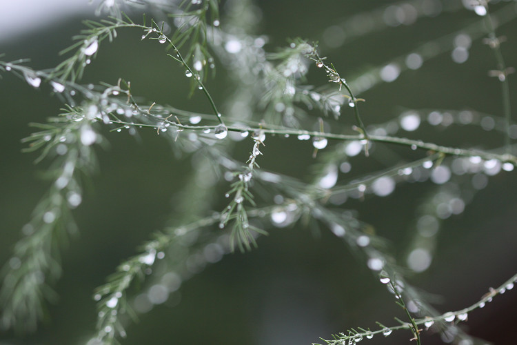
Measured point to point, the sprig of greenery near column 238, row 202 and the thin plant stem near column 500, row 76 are 8.2cm apart.
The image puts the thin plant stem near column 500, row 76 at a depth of 15.5cm.
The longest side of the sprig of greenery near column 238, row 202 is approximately 3.0cm.
